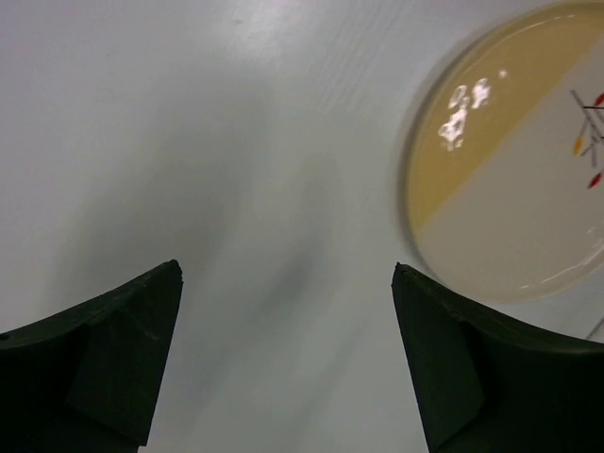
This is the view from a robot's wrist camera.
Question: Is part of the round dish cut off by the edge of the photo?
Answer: Yes, the dish runs past the right edge of the photo.

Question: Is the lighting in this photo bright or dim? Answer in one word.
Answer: Dim

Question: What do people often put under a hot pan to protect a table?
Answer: A trivet or heatproof mat

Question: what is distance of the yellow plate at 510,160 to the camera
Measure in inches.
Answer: around 10.0 inches

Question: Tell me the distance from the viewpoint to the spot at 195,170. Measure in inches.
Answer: around 8.6 inches

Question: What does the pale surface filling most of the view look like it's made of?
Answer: It looks like a smooth, slightly shiny laminate or painted tabletop.

